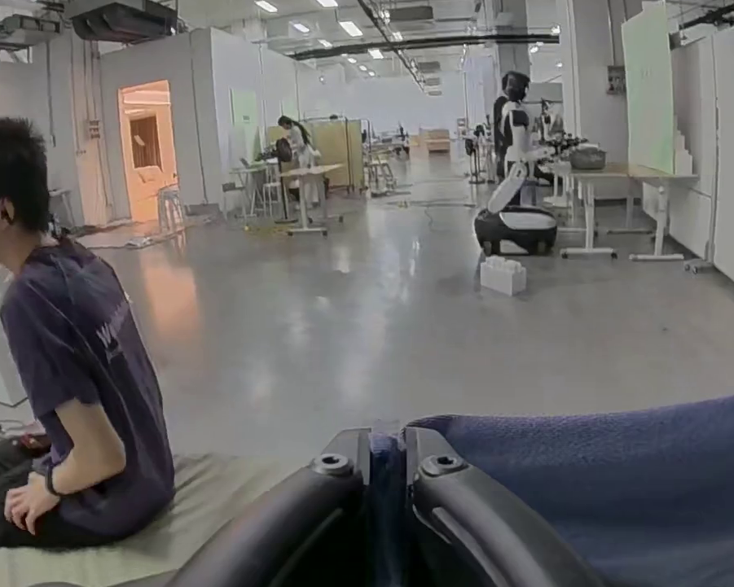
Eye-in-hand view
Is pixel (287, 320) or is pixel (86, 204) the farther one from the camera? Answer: pixel (86, 204)
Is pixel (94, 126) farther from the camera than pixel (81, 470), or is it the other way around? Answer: pixel (94, 126)
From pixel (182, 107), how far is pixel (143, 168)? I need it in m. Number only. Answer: 1.23
